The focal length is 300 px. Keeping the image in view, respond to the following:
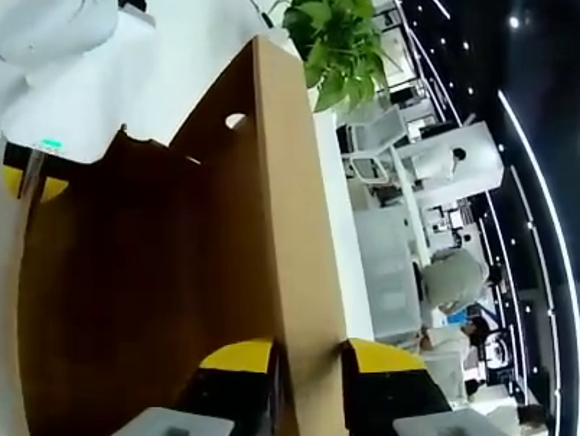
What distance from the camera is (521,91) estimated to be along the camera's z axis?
9.656 feet

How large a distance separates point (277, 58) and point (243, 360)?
0.531 ft

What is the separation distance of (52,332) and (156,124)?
296 millimetres

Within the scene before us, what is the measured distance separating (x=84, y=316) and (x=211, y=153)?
7.69 inches

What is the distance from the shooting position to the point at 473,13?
10.220 feet

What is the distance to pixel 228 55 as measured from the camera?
1.969ft

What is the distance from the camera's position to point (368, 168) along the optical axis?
8.504 ft

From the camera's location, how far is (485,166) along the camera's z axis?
13.346ft

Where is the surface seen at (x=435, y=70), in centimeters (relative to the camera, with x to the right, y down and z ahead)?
(263.2, -266.9, 459.9)

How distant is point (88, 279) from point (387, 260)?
0.962 meters

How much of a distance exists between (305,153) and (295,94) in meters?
0.040

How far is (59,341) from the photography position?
194 mm

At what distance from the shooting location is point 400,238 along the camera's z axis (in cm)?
104.3

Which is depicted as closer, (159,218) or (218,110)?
(218,110)

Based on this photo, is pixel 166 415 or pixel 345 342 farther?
pixel 345 342

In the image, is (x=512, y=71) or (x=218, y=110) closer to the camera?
(x=218, y=110)

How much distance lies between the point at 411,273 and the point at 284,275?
0.992 m

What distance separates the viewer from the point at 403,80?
488.2 centimetres

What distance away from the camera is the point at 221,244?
0.223 meters

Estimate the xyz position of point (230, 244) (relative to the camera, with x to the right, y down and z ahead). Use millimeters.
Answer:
(-43, 19, 217)

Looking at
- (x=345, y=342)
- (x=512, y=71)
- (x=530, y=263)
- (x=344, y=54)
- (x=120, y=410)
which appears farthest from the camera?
(x=530, y=263)

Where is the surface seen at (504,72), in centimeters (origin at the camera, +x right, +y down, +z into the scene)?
(301.0, -201.0, 312.6)

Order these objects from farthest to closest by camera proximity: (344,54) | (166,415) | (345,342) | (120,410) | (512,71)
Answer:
(512,71) > (344,54) > (120,410) > (345,342) > (166,415)
